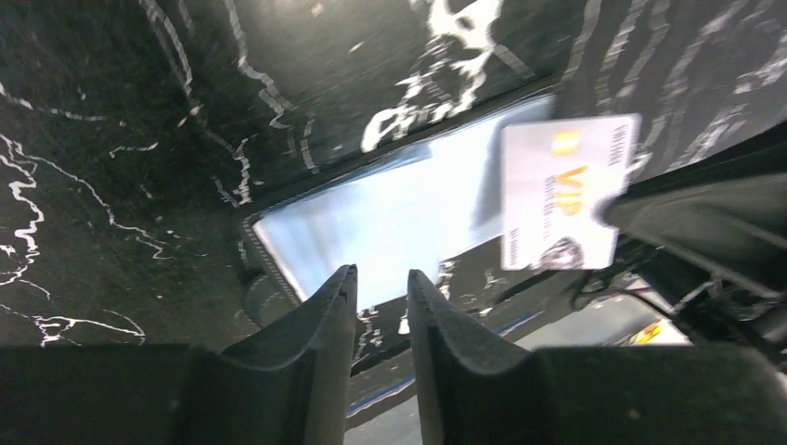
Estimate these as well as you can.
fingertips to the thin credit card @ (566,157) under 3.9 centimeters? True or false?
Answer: false
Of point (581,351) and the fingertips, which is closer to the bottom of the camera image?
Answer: point (581,351)
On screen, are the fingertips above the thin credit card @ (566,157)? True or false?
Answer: false
